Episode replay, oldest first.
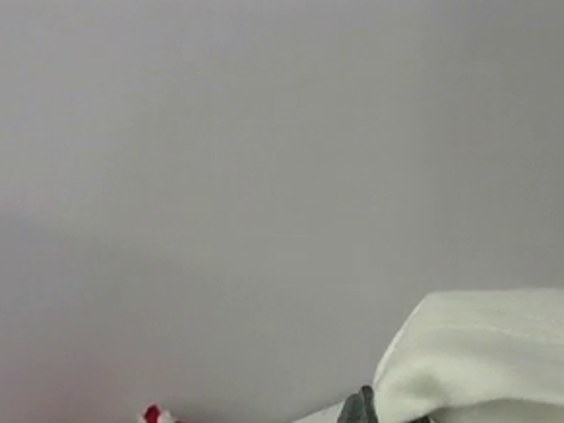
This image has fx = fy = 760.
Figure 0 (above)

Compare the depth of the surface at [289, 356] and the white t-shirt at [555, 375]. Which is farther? surface at [289, 356]
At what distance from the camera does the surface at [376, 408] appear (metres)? 0.127
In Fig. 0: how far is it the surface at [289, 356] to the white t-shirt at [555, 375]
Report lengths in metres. 0.793
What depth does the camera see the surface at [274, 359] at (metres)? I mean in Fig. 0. 0.907
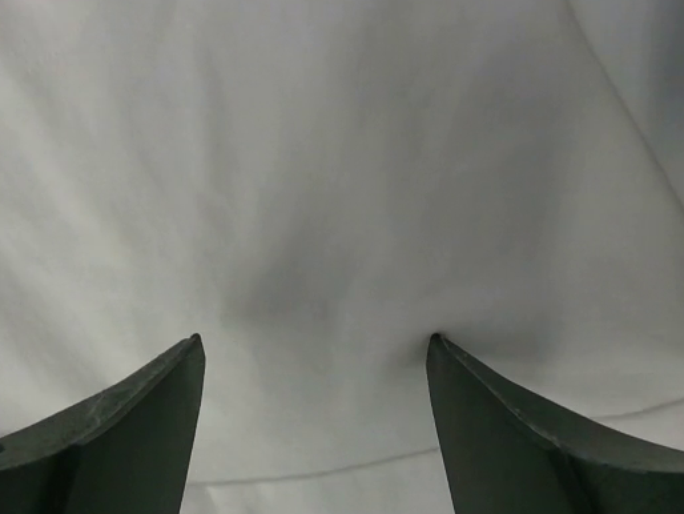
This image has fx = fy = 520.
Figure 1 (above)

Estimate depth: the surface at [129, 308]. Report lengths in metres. 0.168
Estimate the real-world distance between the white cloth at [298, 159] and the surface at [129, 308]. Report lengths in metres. 0.076
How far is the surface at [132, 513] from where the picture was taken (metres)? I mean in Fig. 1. 0.090
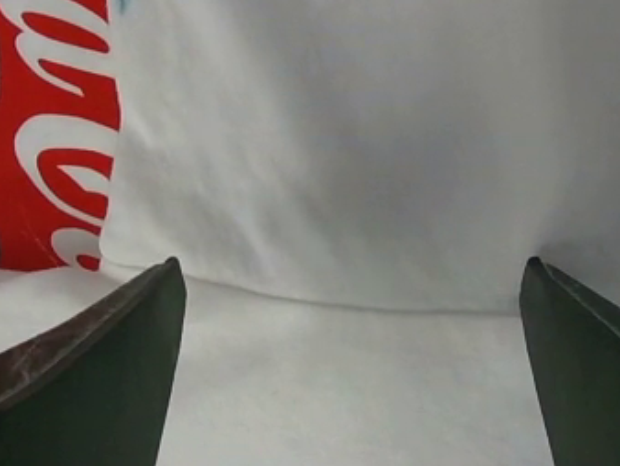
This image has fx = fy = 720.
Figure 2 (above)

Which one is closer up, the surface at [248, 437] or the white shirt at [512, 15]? white shirt at [512, 15]
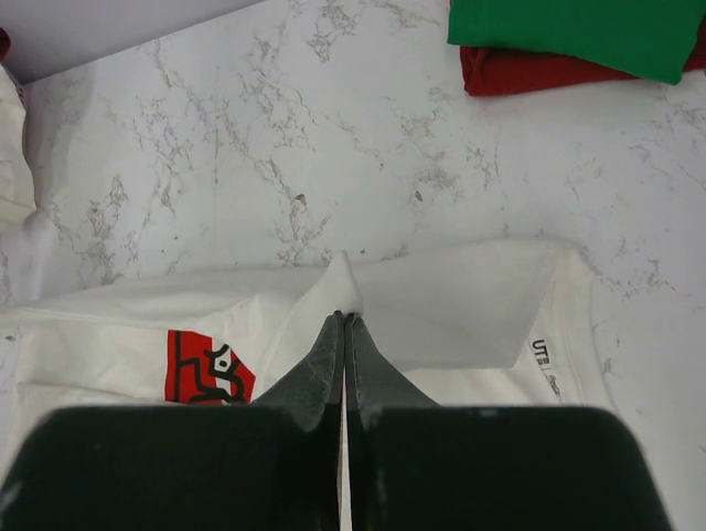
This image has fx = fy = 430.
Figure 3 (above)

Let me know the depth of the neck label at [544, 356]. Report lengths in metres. 0.366
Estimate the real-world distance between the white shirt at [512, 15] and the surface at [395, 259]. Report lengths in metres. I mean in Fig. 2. 0.060
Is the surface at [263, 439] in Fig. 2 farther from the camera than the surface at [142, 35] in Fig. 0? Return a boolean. False
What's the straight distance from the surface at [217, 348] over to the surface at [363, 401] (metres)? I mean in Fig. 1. 0.050
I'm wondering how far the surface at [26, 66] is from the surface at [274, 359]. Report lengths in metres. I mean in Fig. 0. 0.415
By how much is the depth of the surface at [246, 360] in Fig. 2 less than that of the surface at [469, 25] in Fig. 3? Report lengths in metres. 0.207
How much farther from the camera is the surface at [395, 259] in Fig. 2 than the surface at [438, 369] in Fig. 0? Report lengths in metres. 0.041
